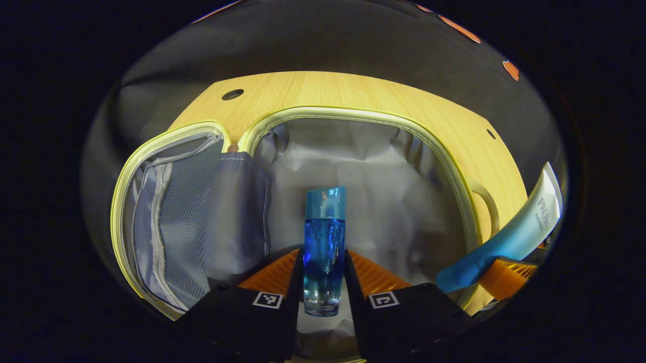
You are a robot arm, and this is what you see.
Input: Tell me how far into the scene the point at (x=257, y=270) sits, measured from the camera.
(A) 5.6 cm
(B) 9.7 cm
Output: B
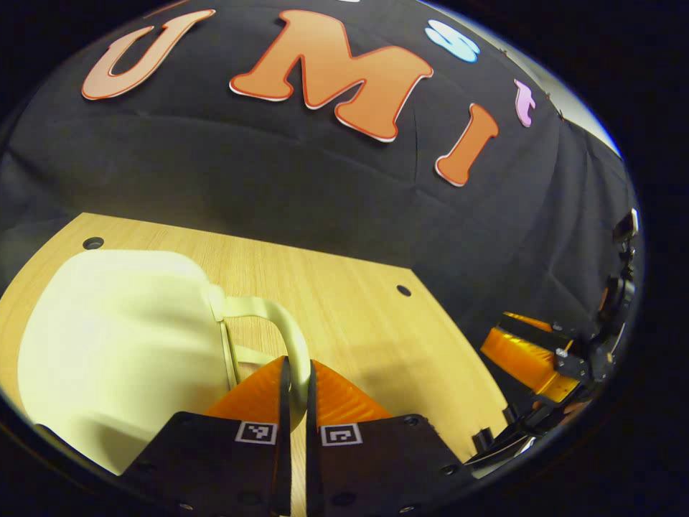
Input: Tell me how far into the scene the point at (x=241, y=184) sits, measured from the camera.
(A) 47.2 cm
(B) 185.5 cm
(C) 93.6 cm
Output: A
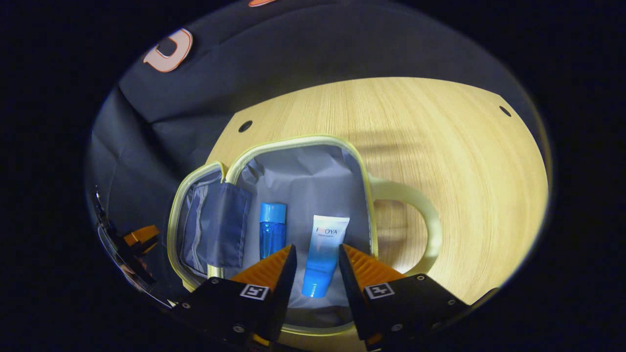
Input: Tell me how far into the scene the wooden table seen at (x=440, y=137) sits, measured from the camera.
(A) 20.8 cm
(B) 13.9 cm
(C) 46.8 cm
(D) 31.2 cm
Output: A
